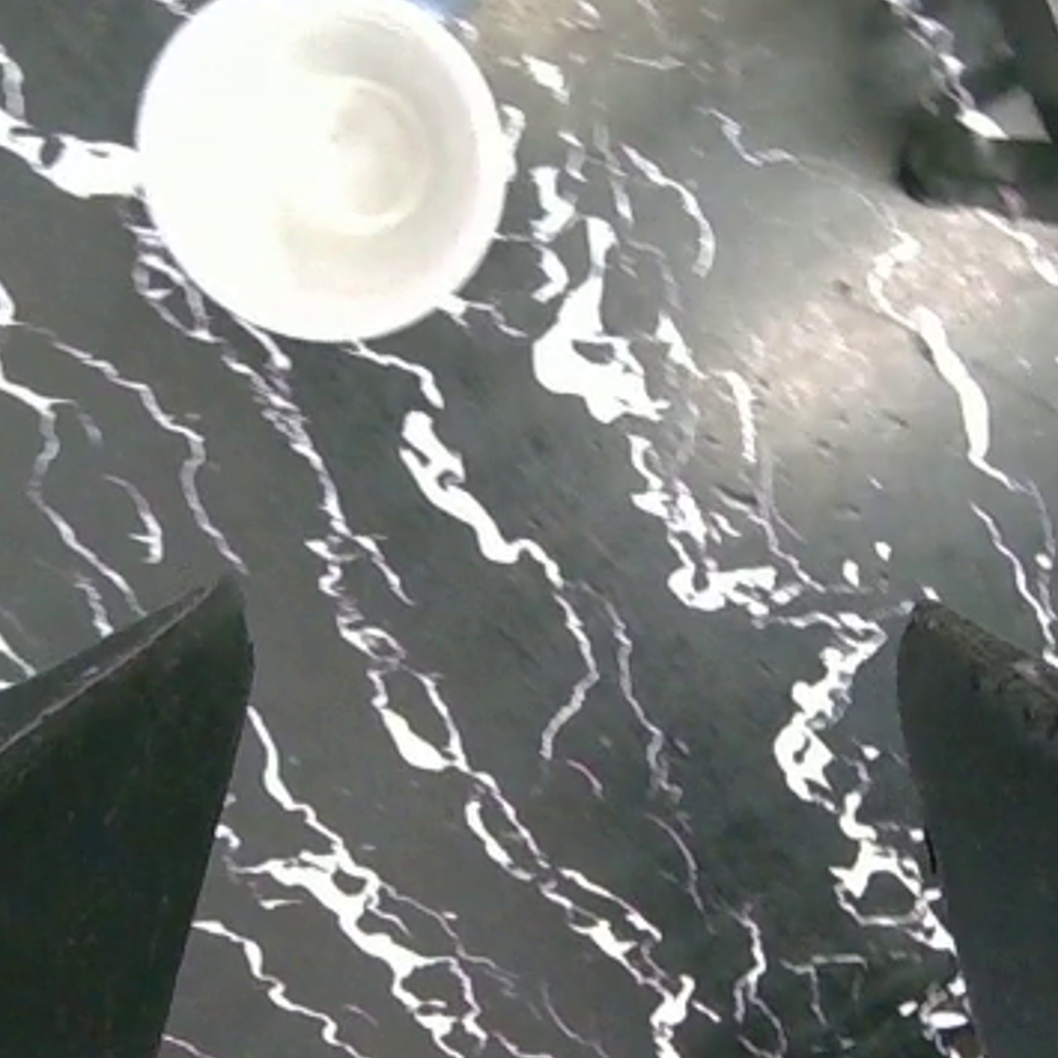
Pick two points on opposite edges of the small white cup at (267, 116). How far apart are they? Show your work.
True size: about 6.8 cm
Edge pixels: (138, 119), (495, 111)
Size in the image = sqrt((495 - 138)^2 + (119 - 111)^2) = 357 px
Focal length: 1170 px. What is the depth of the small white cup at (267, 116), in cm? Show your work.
Distance = focal length * true size / size in the image = 1170 * 6.8 / 357 = 22.3 cm
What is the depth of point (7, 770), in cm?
8.9
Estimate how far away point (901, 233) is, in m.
0.330
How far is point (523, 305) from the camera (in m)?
0.325
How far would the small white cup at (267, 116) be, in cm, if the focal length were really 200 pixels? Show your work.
Distance = focal length * true size / size in the image = 200 * 6.8 / 357 = 3.8 cm
